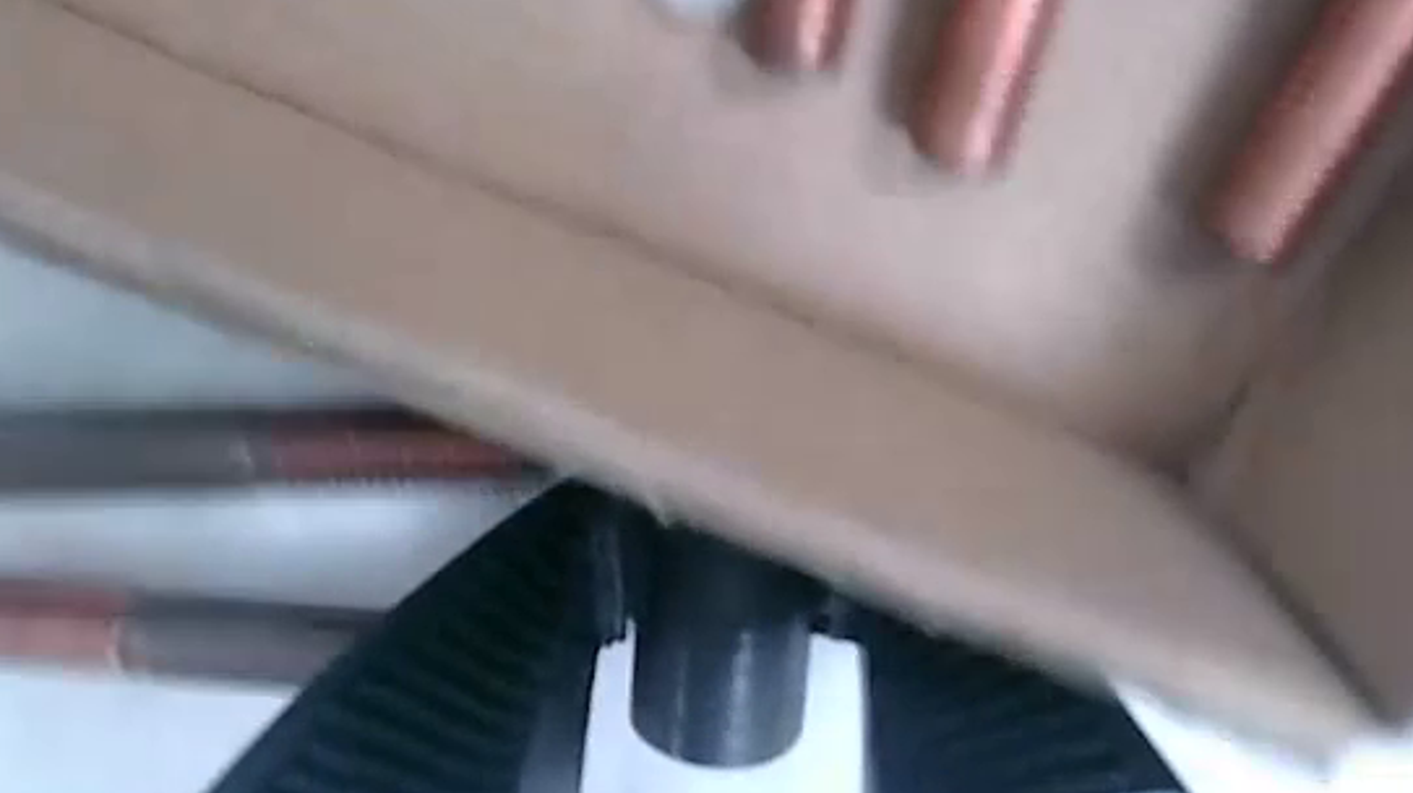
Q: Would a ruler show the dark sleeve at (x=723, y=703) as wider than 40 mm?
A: no
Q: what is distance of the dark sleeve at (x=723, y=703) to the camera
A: 119 mm
